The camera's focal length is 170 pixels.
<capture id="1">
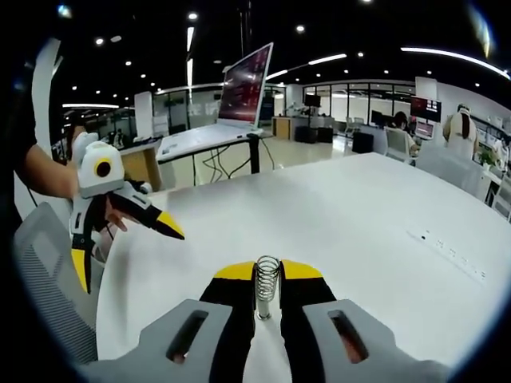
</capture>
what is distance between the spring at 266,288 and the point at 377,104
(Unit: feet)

20.0

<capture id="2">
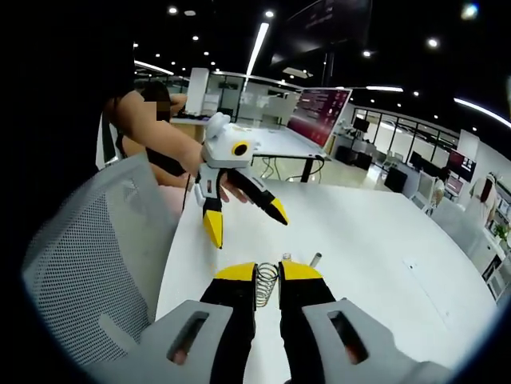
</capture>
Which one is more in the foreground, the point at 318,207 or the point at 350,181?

point at 318,207

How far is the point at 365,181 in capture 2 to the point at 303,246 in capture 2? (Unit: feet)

13.0

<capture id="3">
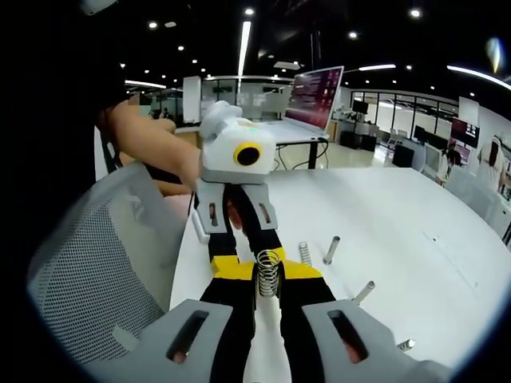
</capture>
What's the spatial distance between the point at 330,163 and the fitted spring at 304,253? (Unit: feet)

10.5

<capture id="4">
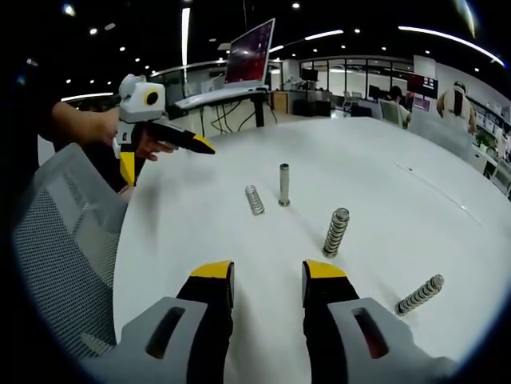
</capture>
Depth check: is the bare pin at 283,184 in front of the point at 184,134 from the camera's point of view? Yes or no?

yes

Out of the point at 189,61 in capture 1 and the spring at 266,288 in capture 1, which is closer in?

spring at 266,288 in capture 1

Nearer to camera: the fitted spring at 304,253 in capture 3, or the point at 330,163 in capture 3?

fitted spring at 304,253 in capture 3

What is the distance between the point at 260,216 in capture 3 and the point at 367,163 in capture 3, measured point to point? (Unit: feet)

13.0

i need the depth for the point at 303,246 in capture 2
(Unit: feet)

1.1

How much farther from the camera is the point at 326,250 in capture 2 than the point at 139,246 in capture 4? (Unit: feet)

0.6

